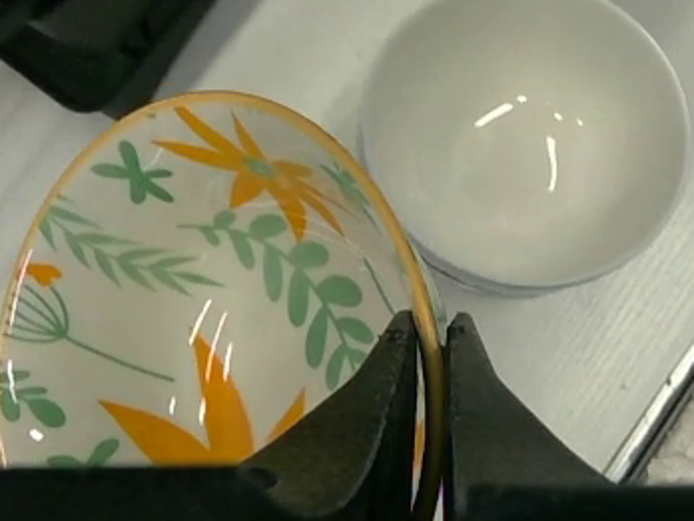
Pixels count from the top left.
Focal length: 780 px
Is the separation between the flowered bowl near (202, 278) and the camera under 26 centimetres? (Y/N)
Y
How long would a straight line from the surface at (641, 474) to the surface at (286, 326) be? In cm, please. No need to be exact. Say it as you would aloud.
Twenty-four centimetres
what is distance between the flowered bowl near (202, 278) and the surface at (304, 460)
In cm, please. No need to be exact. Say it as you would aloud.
Thirteen centimetres
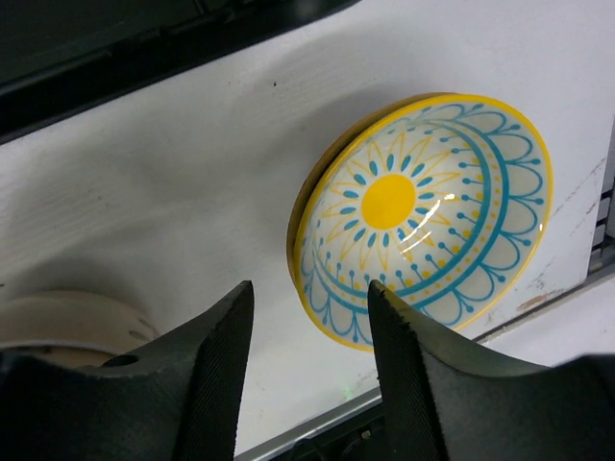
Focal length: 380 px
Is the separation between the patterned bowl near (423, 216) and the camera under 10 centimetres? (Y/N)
N
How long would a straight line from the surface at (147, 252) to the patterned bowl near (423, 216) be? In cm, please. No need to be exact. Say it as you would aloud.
Fifteen centimetres
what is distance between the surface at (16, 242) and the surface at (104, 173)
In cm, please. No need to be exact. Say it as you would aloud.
Five centimetres
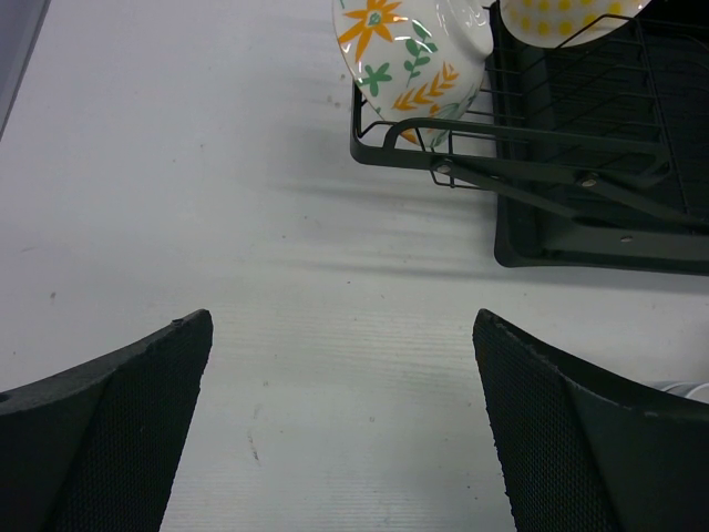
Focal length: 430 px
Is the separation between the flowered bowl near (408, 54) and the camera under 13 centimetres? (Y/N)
N
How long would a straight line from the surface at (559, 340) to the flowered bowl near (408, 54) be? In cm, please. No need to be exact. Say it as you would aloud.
Thirty centimetres
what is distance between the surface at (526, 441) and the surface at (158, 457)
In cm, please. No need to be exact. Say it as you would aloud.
Nine centimetres
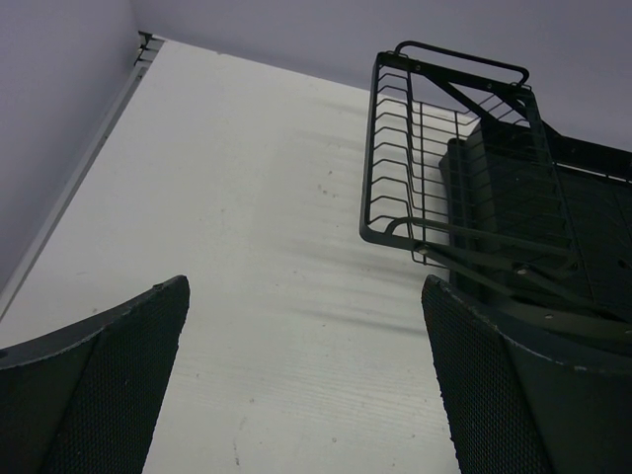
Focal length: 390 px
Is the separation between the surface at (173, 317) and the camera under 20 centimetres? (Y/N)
Y
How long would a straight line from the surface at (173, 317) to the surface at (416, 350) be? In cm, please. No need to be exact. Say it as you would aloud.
Thirty-seven centimetres
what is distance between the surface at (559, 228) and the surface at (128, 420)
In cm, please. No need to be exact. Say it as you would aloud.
Forty centimetres
